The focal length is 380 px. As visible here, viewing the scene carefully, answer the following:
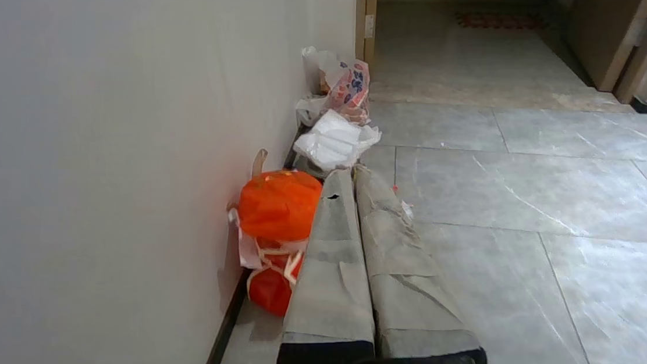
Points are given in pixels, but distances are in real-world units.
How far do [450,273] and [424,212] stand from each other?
23.4 cm

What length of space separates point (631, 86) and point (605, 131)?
0.310m

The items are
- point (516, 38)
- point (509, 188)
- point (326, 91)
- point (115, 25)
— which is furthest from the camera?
point (516, 38)

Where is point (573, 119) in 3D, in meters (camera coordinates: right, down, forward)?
(1.010, -0.252, 1.539)

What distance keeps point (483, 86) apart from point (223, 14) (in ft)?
4.829

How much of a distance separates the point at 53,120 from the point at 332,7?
1.358 m

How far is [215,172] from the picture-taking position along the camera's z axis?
71.9 centimetres

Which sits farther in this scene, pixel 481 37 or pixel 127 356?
pixel 481 37

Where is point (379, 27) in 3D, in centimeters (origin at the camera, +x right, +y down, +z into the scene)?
(38.1, -104.9, 261.3)

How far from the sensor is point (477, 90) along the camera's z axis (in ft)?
5.893

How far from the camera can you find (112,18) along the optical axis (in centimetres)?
42.1

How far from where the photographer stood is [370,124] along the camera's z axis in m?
1.563

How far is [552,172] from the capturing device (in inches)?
49.53

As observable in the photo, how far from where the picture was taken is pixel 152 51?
0.495 meters

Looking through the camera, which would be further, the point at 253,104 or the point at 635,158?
the point at 635,158

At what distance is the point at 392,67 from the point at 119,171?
182.3 centimetres

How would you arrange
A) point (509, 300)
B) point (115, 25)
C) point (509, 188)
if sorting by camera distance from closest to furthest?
1. point (115, 25)
2. point (509, 300)
3. point (509, 188)

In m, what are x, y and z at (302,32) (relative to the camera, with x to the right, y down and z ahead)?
(-0.076, -0.536, 1.379)

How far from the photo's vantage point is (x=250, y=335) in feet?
2.691

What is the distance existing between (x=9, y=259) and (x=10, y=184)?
0.214 ft

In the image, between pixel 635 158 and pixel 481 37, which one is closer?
pixel 635 158

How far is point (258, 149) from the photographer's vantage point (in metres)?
0.974

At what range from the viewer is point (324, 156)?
1186mm
